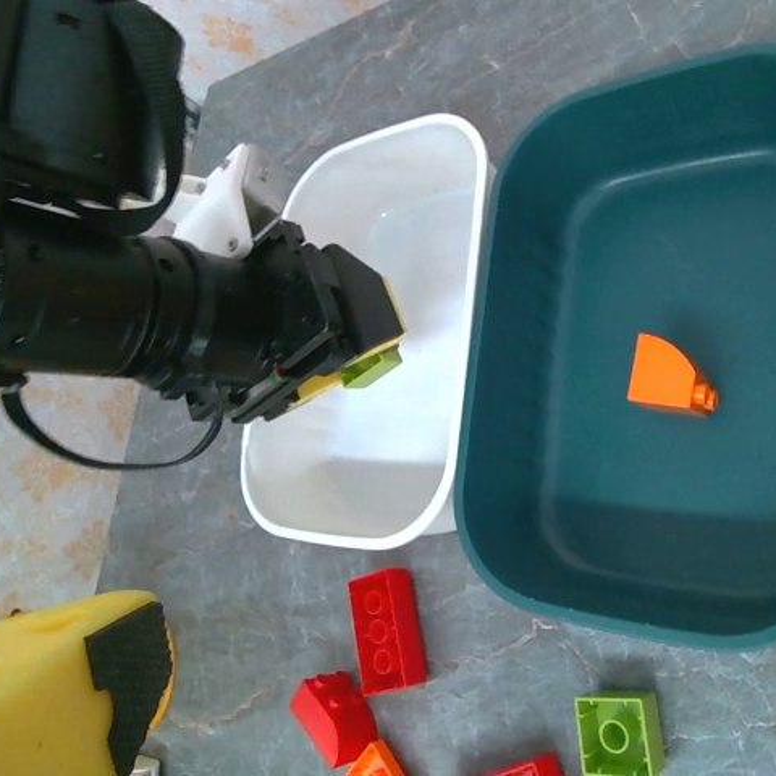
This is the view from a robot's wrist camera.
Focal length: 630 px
### As the image shows it, is the orange quarter-round lego near [668, 377] left or right of the dark teal tub near [511, 324]?
Right

### Does pushing the gripper 40 centimeters ahead make its fingertips overshoot the orange quarter-round lego near [668, 377]? Return a boolean.
True

